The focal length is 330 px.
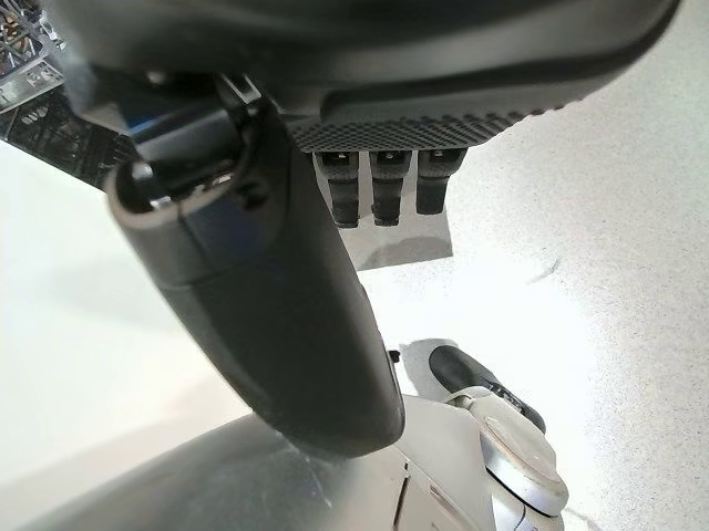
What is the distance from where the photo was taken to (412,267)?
66.8 centimetres

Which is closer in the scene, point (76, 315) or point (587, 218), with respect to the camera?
point (76, 315)

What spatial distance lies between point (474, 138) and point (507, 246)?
592 millimetres

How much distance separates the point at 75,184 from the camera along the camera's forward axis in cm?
37.9

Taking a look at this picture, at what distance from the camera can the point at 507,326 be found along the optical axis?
0.588 meters

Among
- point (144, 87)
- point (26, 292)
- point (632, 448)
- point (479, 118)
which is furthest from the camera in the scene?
point (632, 448)

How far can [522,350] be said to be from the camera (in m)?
0.575

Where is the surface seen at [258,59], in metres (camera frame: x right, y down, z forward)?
(-0.014, -0.031, 0.048)

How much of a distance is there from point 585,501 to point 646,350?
0.847 ft

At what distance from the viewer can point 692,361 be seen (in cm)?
51.2

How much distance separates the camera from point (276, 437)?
85mm

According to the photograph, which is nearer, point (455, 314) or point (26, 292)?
point (26, 292)

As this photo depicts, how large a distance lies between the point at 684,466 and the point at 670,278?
292 millimetres

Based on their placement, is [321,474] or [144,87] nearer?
[144,87]

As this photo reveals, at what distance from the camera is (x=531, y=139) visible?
669 millimetres

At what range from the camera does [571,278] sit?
58.1cm

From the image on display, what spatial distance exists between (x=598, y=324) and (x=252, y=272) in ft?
2.184

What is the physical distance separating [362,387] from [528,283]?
23.76 inches

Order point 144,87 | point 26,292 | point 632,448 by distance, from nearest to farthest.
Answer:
point 144,87
point 26,292
point 632,448

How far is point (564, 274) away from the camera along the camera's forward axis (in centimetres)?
58.4

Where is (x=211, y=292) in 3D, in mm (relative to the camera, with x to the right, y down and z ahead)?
(-22, 3, 52)

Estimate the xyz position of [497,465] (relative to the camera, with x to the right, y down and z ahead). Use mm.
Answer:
(102, 133, 231)

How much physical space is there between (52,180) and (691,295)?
90.3 centimetres
